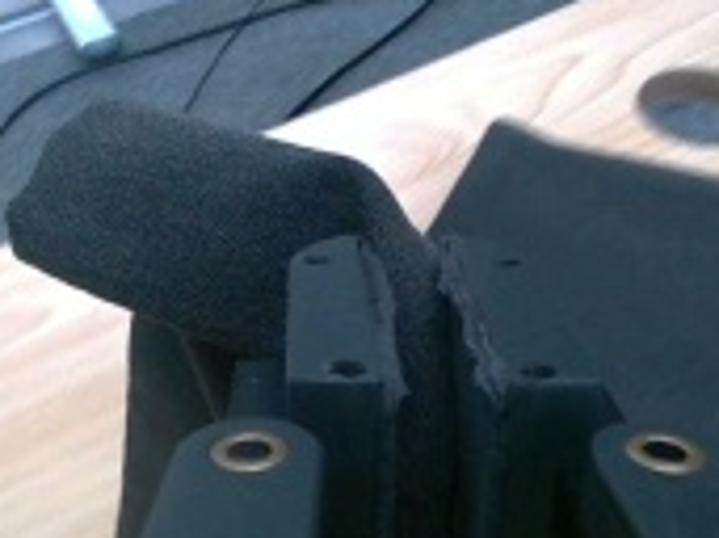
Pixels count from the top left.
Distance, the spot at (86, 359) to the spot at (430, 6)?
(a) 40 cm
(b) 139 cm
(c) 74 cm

b

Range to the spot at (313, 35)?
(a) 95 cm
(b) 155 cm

b

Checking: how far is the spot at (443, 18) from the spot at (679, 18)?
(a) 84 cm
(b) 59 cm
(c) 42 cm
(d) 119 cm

d

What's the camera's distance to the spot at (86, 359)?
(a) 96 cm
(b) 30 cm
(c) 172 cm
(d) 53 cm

b

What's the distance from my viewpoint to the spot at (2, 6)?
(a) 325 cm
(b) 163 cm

b

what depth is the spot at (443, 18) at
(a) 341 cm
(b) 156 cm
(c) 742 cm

b

